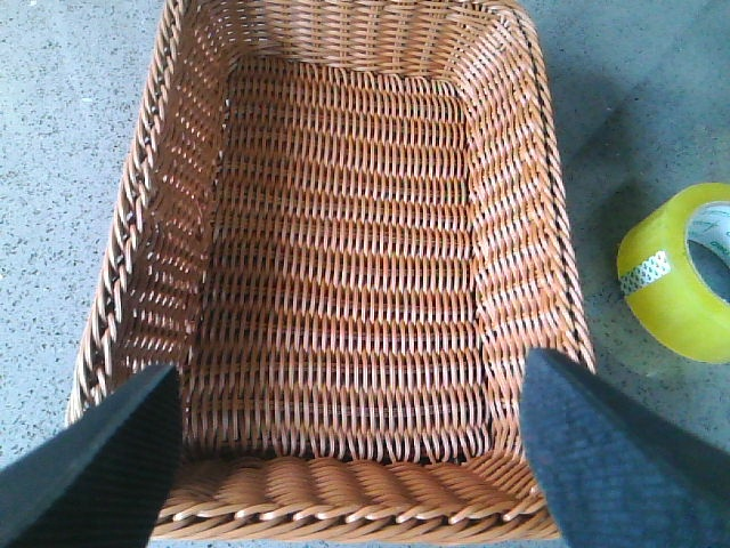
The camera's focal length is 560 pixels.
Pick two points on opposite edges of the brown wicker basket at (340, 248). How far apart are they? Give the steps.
Actual size ≈ 24.0 cm
Opposite edges: (102, 271), (575, 271)
Size in the image = 575 - 102 = 473 px
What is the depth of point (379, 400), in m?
0.313
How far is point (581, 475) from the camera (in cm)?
8.5
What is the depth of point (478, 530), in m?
0.242
